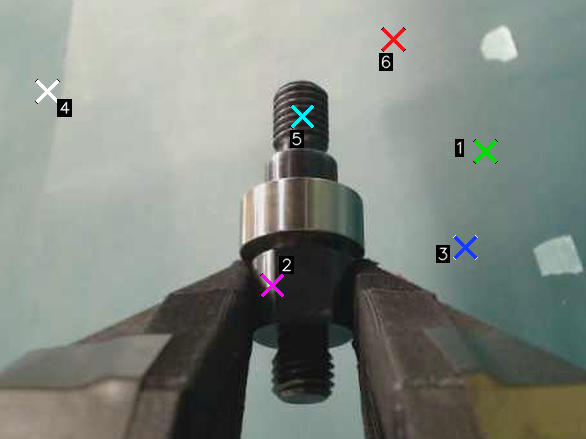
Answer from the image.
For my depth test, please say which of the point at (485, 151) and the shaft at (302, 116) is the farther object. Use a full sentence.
Between the point at (485, 151) and the shaft at (302, 116), the one lying at greater depth is the point at (485, 151).
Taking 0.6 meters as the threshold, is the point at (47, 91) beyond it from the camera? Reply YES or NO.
NO
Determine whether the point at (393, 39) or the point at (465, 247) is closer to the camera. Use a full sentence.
Of the point at (393, 39) and the point at (465, 247), the one in front from the camera's view is the point at (465, 247).
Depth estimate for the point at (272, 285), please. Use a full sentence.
The point at (272, 285) appears at a camera distance of 0.15 meters.
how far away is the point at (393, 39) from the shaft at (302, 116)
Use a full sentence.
Measured in 3D, the distance from the shaft at (302, 116) to the point at (393, 39) is 0.10 meters.
